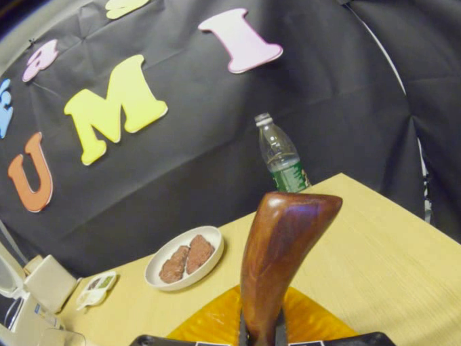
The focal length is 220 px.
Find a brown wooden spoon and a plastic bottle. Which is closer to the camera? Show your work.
Brown wooden spoon: at (277, 256), depth ≈ 7.6 cm
Plastic bottle: at (281, 158), depth ≈ 37.1 cm
Compare the depths: 7.6 < 37.1
Closer: brown wooden spoon
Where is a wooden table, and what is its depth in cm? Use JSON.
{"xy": [405, 290], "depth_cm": 17.2}
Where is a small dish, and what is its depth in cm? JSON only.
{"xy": [93, 288], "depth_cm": 45.5}
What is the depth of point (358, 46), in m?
0.473
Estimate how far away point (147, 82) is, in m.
0.518
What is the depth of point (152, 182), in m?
0.597
